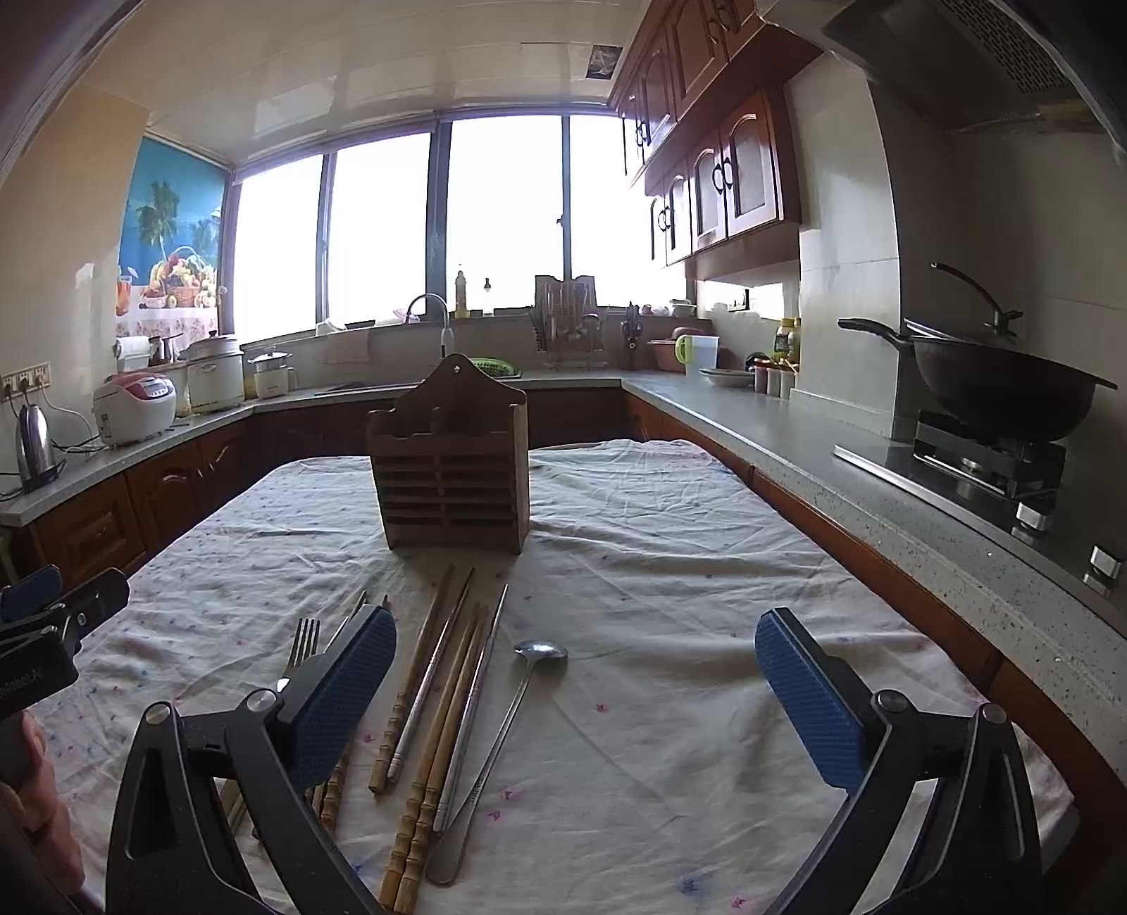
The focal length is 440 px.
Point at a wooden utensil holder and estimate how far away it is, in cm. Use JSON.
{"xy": [448, 452], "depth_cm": 31.2}
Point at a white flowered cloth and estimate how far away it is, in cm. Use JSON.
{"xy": [655, 780], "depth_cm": 14.8}
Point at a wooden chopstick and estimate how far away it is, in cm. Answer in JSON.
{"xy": [405, 697], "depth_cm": 20.5}
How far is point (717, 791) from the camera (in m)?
0.137
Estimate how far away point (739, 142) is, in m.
0.757
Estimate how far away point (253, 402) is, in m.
1.353
